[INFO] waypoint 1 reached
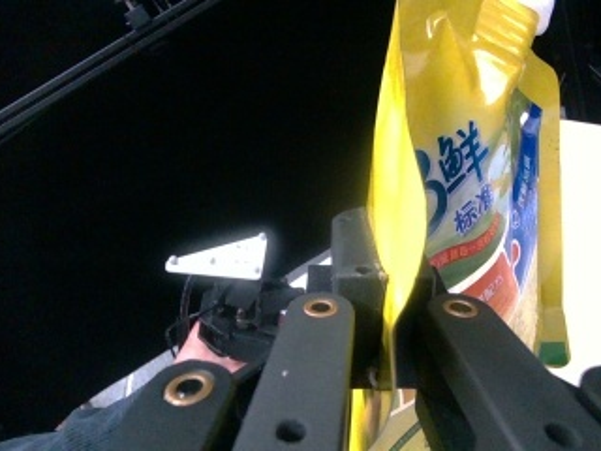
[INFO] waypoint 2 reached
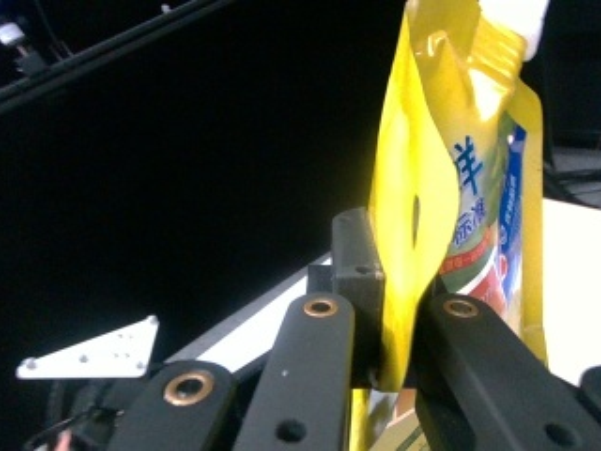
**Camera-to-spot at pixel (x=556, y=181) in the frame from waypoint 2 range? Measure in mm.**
Along the camera's viewing axis, the spot at pixel (x=556, y=181) in the frame from waypoint 2 is 1463 millimetres out.

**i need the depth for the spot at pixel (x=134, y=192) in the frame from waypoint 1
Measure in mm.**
Looking through the camera, the spot at pixel (x=134, y=192) in the frame from waypoint 1 is about 1046 millimetres away.

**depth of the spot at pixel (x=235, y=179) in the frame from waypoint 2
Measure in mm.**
The spot at pixel (x=235, y=179) in the frame from waypoint 2 appears at a camera distance of 1048 millimetres.

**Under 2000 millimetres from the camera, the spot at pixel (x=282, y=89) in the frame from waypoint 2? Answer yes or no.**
Yes.

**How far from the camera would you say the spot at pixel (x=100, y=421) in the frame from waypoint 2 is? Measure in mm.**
The scene depth at the spot at pixel (x=100, y=421) in the frame from waypoint 2 is 294 millimetres.

